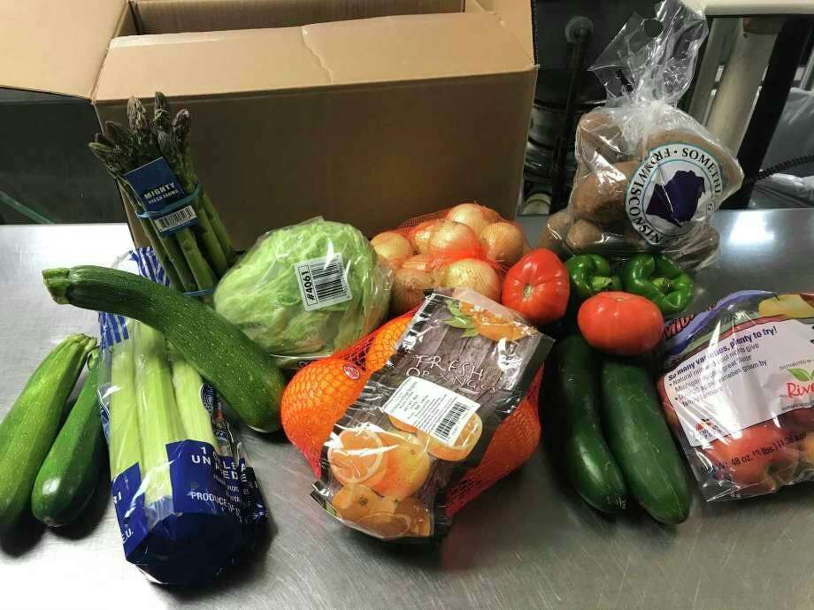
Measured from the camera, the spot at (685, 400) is 79.5 cm away.
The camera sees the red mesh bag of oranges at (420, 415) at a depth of 69.1 cm.
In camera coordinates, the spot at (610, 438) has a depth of 77.9 cm.
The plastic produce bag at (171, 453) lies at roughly 71.3 cm from the camera.
